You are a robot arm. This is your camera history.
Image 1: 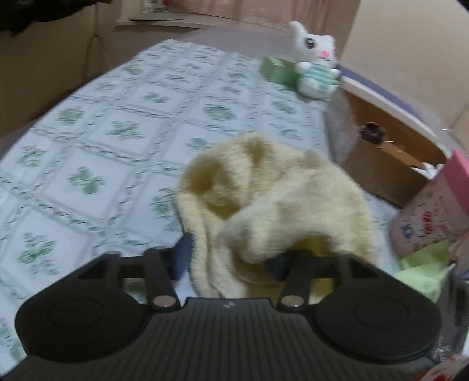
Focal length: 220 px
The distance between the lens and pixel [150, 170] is 20.7cm.
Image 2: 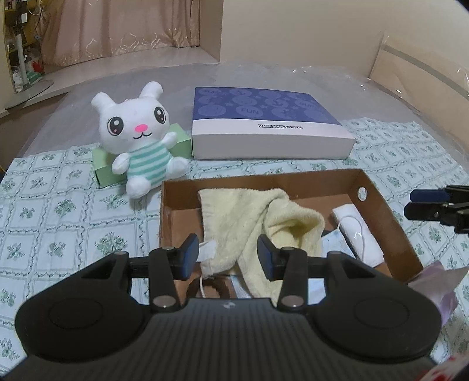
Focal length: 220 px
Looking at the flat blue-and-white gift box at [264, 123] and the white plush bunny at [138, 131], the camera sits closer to the white plush bunny.
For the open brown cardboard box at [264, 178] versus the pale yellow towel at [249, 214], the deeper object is the open brown cardboard box.
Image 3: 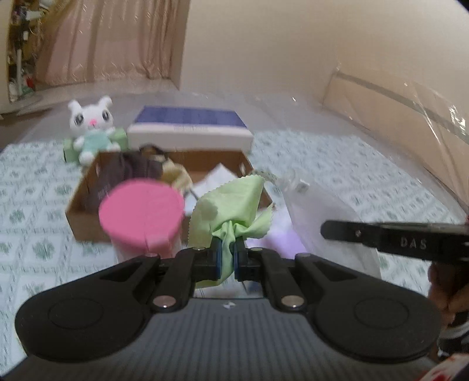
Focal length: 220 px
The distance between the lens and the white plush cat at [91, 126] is 44.4cm.
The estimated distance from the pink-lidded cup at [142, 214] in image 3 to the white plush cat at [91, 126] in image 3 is 38.9cm.
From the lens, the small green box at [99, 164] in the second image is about 33.5cm away.
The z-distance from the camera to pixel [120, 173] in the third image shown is 35.7cm.
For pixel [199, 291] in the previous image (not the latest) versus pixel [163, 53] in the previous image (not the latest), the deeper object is pixel [163, 53] in the previous image (not the latest).
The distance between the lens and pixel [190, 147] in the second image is 41.7cm.
